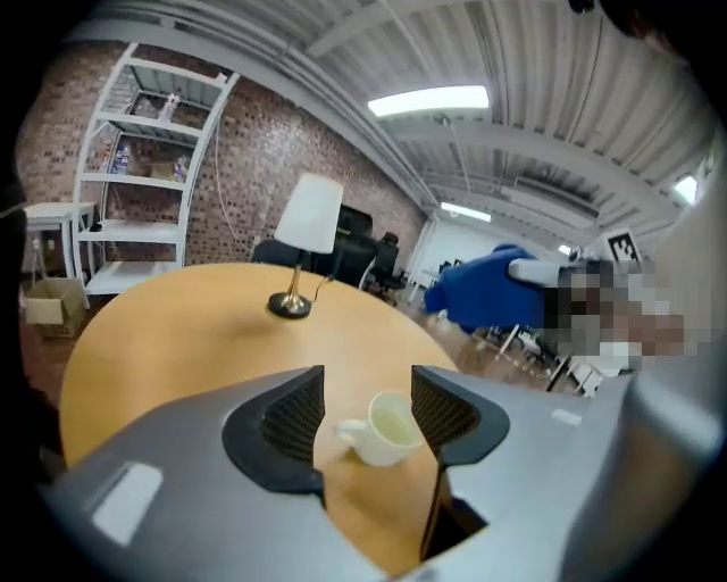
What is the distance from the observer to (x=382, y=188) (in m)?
3.206

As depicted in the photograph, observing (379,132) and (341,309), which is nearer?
(341,309)

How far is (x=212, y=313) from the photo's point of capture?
341 millimetres

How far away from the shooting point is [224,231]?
1604 millimetres

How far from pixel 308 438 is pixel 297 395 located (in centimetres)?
3.4

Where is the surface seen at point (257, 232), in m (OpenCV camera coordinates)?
(-1.383, -0.687, 1.922)

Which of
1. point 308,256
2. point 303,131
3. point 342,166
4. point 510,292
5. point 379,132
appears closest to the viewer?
point 510,292

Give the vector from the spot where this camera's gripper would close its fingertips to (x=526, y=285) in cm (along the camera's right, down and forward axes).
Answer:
(18.5, -5.4, 5.2)

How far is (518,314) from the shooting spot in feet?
0.560

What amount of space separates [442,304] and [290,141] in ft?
8.235

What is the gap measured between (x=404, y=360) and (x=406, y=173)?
3.620m

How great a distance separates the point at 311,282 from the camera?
763 mm

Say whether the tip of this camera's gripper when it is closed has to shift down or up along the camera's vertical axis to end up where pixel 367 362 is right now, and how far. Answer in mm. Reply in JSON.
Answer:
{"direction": "down", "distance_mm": 136}

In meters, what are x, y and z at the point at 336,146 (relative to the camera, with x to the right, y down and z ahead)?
(-0.429, -2.066, 2.095)

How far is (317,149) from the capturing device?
1934 mm

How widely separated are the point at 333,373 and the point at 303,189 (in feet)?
1.353

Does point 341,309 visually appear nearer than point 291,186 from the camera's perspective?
Yes

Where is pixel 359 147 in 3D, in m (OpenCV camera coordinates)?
(-0.103, -2.230, 2.306)

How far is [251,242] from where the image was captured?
6.287ft

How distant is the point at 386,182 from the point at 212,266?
3.537m

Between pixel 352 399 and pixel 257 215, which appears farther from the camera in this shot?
pixel 257 215

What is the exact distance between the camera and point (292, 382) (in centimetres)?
6.6

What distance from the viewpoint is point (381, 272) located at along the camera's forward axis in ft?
8.836

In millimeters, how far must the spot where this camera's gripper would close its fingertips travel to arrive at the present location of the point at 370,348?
374

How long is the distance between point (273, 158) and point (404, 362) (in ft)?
7.900

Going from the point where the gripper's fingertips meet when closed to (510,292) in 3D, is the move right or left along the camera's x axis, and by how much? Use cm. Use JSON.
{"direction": "right", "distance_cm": 16.9}

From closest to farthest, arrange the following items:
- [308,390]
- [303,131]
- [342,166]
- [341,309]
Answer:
[308,390], [341,309], [303,131], [342,166]
